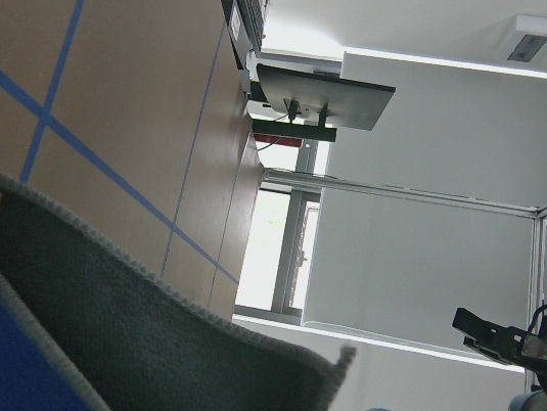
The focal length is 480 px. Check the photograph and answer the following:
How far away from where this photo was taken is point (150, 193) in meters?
0.65

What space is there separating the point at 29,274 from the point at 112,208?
39.0 centimetres

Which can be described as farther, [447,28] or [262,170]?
[447,28]

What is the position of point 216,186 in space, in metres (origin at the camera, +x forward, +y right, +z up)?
(1.010, -0.122, 0.040)

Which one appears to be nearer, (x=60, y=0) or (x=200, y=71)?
(x=60, y=0)

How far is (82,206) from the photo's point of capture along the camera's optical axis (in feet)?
1.54

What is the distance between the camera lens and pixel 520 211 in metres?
1.49

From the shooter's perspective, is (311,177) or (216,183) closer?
(216,183)

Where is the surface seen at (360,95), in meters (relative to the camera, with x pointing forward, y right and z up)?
(1.147, 0.208, 0.263)

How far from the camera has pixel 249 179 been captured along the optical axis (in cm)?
140.6

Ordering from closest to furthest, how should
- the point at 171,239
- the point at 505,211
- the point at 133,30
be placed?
the point at 133,30 → the point at 171,239 → the point at 505,211

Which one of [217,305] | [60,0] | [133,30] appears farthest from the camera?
[217,305]

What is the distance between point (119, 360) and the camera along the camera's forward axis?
0.16m

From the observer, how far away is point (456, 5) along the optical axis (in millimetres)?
2485

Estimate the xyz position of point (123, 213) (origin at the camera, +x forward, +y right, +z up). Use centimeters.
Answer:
(56.7, -17.9, -0.9)

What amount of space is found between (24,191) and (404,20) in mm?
2833

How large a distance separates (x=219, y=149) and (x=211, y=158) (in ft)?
0.20

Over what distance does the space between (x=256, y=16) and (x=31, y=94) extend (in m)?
1.23

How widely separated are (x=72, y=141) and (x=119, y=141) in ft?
0.32

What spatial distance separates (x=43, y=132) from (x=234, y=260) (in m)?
1.01

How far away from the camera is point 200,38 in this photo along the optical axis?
0.75 m

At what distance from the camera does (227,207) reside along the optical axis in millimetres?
1163

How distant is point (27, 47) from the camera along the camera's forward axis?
0.35 m
